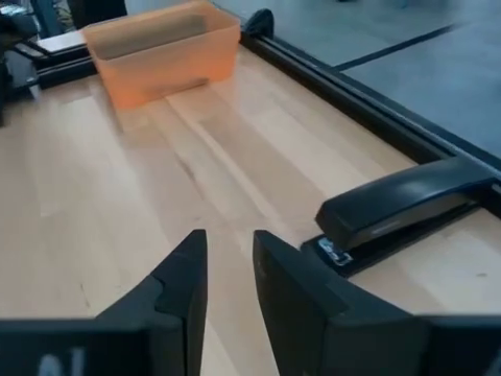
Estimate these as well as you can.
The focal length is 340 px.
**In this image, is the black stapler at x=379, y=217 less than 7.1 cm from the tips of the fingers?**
no

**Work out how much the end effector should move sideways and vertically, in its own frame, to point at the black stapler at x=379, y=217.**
10.1 cm right and 3.8 cm down

